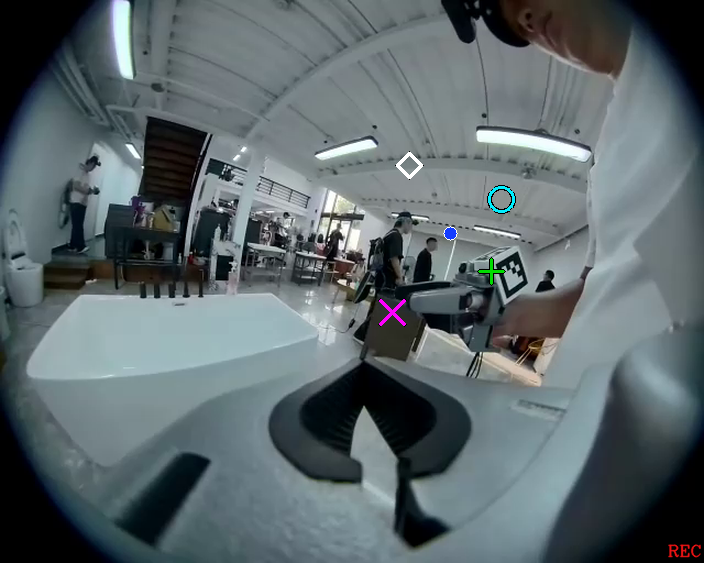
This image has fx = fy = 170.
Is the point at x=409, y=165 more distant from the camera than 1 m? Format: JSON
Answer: {"answer": true}
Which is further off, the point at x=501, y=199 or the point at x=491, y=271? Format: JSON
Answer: {"answer": "point at x=501, y=199"}
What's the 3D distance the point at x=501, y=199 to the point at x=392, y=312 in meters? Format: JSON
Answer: {"answer_m": 3.36}
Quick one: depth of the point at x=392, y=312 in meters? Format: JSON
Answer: {"answer_m": 1.54}
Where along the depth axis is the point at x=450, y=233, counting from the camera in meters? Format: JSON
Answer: {"answer_m": 5.07}
